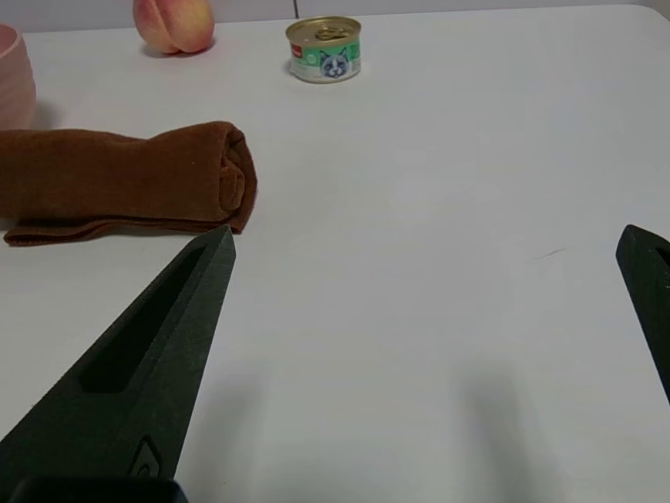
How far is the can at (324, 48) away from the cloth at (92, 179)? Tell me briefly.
Looks like 234 mm.

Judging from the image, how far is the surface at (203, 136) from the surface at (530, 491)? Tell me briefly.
Just about 237 mm.

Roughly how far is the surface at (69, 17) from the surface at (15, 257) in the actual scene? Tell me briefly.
I get 446 mm.

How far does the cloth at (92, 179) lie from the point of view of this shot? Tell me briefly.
It's roughly 286 mm from the lens.

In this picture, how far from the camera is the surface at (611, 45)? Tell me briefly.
Depth: 464 mm.

